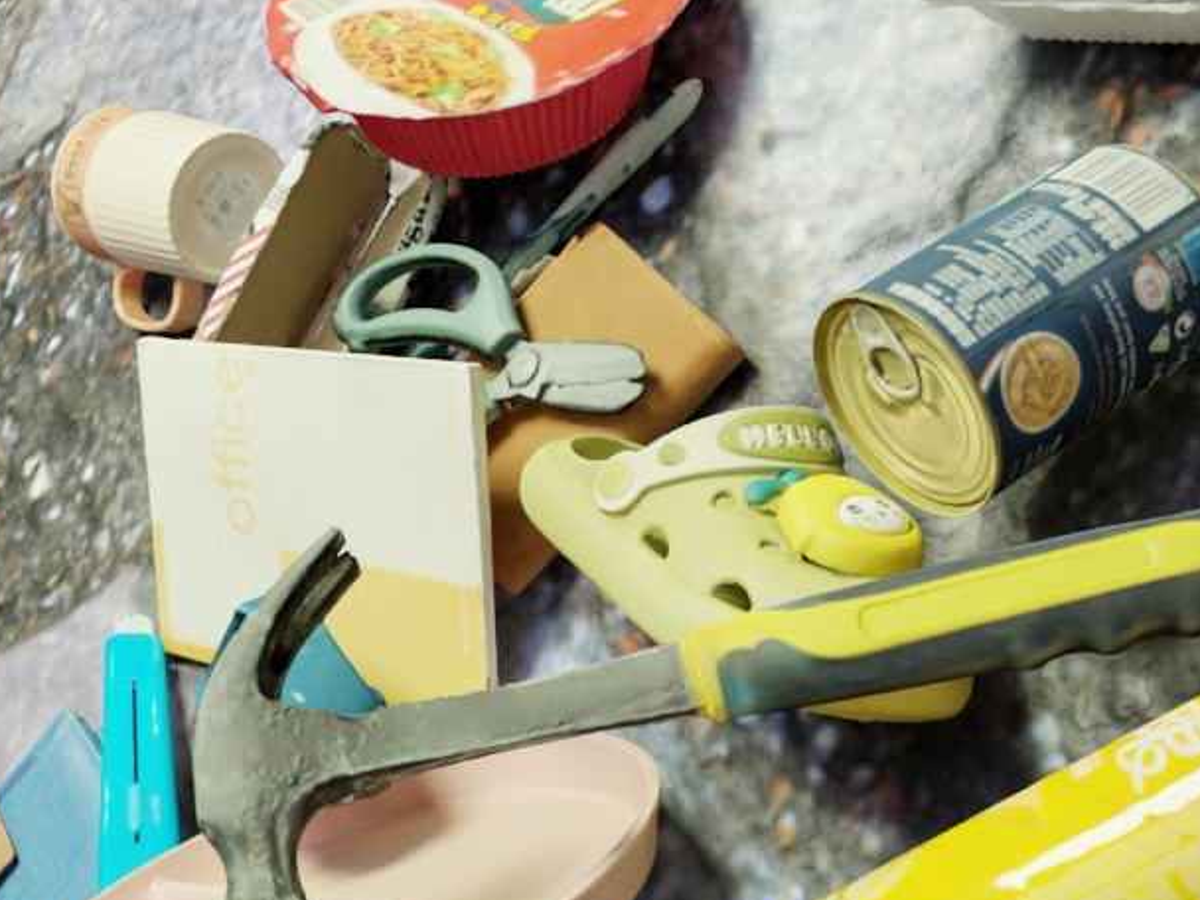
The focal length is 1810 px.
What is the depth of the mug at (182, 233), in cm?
93.7
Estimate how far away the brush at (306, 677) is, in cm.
68.3
